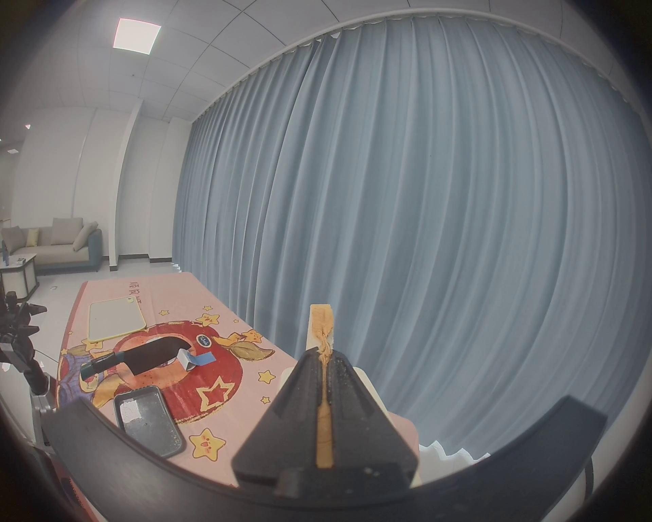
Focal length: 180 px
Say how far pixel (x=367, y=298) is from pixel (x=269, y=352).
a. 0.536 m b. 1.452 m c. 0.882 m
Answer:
a
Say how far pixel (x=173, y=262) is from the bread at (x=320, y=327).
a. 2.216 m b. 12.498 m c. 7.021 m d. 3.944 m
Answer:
d
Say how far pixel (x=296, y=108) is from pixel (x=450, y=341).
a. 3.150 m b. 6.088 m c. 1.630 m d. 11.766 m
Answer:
c
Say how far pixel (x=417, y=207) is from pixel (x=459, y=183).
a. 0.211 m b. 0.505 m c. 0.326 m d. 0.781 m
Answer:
a
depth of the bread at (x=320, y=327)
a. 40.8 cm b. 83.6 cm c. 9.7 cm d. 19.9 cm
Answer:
c
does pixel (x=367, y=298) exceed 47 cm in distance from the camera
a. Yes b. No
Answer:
a
